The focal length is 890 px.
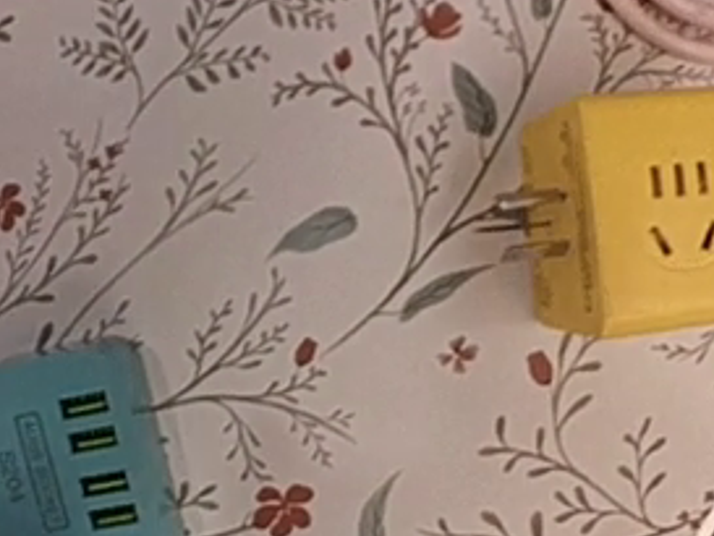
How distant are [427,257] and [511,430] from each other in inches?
2.29

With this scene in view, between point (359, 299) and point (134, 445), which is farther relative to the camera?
point (359, 299)

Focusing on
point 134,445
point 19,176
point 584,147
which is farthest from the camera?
point 19,176

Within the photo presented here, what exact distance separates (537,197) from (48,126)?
0.143 meters

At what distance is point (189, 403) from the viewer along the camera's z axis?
25.7cm

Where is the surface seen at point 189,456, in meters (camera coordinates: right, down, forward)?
(-0.049, 0.056, 0.257)

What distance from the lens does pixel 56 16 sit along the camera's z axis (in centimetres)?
25.3

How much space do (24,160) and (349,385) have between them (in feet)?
0.386

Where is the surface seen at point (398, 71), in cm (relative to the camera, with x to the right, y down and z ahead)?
(1.3, -5.8, 26.1)

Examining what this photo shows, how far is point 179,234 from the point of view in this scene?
25.6 cm

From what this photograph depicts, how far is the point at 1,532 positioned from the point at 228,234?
0.107 m

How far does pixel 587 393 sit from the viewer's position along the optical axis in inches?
10.48

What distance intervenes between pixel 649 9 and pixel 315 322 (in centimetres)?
14.3

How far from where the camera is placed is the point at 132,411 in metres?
0.227

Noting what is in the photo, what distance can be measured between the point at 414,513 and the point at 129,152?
0.450ft

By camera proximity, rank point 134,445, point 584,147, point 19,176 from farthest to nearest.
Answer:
point 19,176 → point 134,445 → point 584,147

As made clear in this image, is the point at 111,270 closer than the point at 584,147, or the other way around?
the point at 584,147

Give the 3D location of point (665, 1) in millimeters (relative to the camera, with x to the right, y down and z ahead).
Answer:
(96, -80, 254)

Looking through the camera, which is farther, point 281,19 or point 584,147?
point 281,19

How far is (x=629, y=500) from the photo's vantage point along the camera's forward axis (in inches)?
10.54

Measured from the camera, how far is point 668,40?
0.263m

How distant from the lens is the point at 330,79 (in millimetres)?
259

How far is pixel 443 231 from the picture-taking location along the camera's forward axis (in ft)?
0.860
